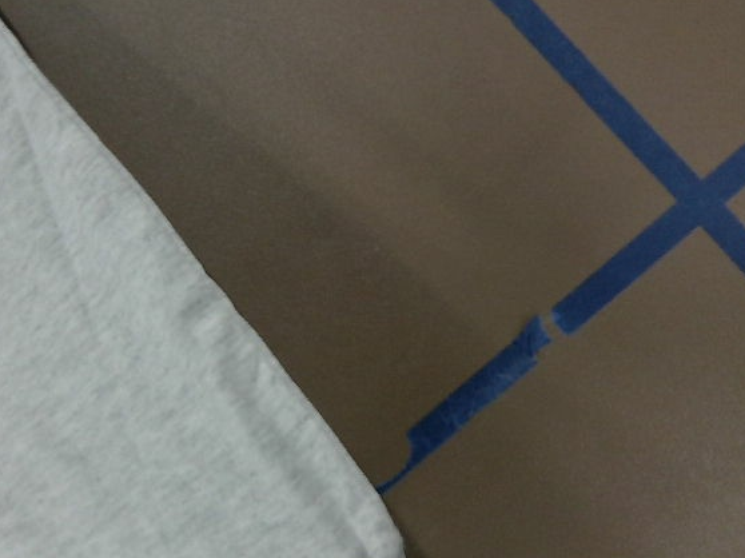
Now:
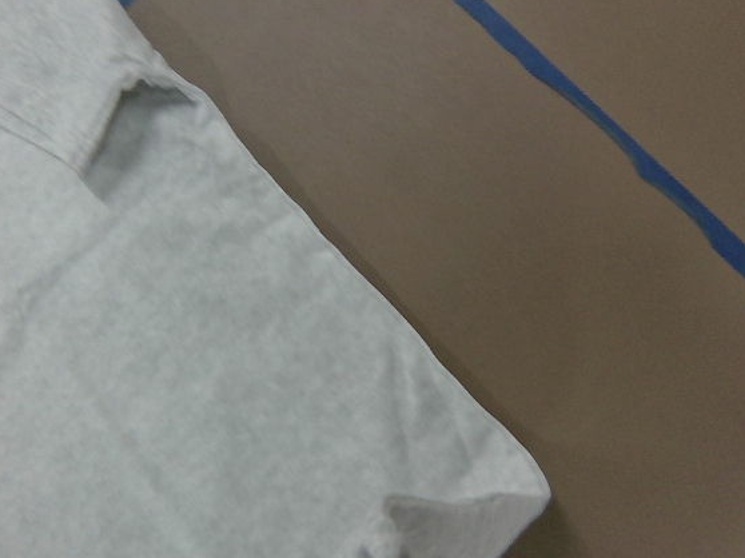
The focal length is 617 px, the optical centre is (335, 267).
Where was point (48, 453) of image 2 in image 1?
out of view
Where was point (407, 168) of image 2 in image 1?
out of view
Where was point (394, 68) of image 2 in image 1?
out of view
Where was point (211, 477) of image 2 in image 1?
out of view
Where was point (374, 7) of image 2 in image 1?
out of view
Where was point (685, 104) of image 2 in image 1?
out of view
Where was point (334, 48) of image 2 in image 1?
out of view
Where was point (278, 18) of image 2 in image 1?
out of view
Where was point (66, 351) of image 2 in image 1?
out of view
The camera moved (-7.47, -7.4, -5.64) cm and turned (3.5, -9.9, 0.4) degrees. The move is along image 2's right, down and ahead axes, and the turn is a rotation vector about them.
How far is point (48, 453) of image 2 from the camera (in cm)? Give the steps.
Same point in image 1: out of view, so can't triangulate
Estimated depth ~ 30.0 cm
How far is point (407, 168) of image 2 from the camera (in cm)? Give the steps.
Same point in image 1: out of view, so can't triangulate
Estimated depth ~ 29.4 cm
